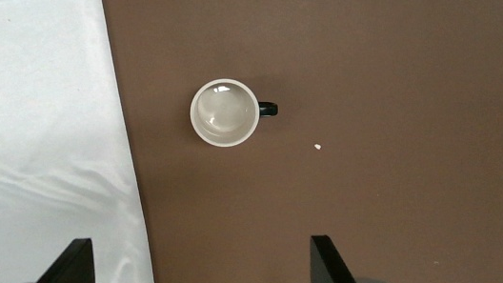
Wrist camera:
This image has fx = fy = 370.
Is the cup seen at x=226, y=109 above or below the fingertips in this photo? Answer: above
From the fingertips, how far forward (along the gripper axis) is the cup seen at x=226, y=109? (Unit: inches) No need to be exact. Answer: 17 in
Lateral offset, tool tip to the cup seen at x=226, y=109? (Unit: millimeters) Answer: right: 13 mm
